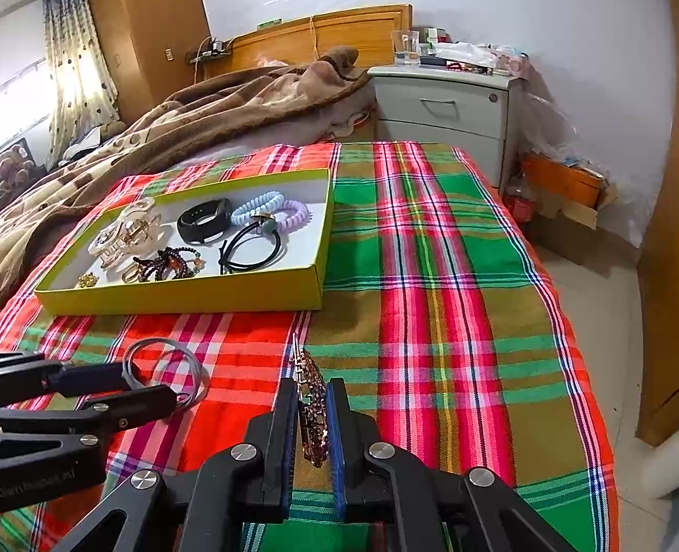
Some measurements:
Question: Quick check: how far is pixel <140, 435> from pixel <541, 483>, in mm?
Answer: ~208 millimetres

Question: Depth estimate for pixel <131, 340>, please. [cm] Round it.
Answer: ~19 centimetres

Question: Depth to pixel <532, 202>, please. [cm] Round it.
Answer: ~91 centimetres

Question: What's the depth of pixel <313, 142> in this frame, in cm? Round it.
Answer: ~83 centimetres

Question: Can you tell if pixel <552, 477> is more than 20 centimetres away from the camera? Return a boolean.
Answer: false

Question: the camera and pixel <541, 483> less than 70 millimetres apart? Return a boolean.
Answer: false

